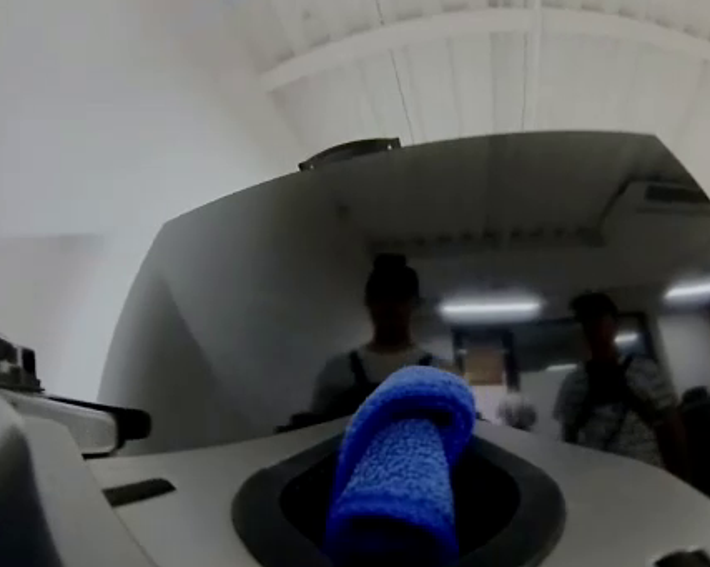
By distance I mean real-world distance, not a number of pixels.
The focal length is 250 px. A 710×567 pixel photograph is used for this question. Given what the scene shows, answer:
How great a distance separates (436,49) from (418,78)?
19.8cm

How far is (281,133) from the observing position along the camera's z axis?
1505 millimetres

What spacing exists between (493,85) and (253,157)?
139.4 cm

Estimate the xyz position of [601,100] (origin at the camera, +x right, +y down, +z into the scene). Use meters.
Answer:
(1.422, -1.146, 0.857)

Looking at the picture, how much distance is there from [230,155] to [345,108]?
75.6 cm

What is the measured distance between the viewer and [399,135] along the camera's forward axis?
1494 millimetres

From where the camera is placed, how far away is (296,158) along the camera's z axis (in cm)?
165.1

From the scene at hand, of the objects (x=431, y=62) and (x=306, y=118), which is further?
(x=306, y=118)

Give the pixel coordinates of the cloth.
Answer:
(403, 478)

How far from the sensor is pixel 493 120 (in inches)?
48.89

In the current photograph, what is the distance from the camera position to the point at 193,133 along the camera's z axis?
93.9 centimetres

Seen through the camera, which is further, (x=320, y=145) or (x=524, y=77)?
(x=320, y=145)

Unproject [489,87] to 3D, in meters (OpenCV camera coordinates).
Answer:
(0.713, -1.138, 1.077)

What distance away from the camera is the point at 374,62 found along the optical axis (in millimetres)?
1126

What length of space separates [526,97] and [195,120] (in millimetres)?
1730

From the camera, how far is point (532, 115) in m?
1.126

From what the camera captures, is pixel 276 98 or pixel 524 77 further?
pixel 276 98

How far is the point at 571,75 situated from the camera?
2.726 feet
